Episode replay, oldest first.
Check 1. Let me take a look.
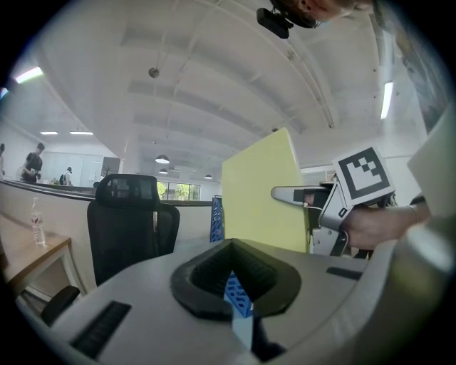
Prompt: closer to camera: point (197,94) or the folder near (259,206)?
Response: the folder near (259,206)

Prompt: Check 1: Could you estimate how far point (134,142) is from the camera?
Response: 363.2 centimetres

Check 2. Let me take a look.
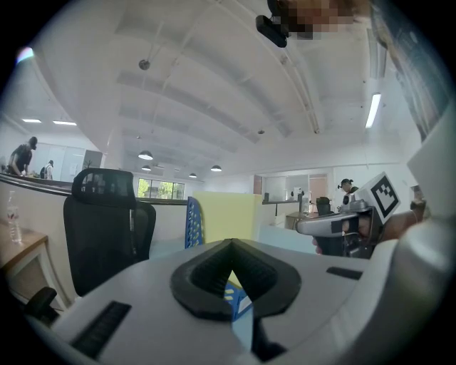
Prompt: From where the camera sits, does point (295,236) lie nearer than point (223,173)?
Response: yes

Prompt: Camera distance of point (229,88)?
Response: 209.8 centimetres

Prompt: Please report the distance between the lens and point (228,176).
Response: 573.7 centimetres

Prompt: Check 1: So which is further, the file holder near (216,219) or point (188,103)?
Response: point (188,103)

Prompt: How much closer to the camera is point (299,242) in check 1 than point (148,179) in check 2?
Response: 470.0 centimetres

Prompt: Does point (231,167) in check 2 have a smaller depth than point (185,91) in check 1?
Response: no

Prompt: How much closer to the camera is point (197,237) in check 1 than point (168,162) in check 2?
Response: 473.0 centimetres

